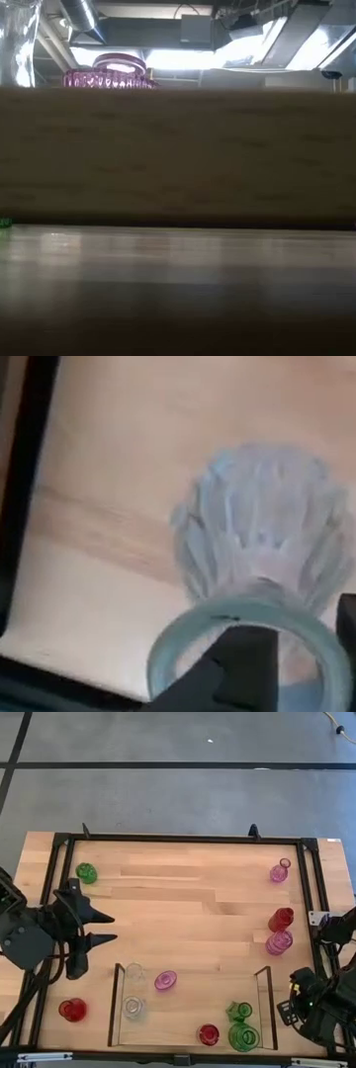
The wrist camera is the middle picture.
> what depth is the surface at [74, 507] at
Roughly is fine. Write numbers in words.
two hundred five millimetres
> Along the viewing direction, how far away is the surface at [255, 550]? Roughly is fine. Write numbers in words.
one hundred twenty-one millimetres
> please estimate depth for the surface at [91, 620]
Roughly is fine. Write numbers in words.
two hundred twenty-five millimetres
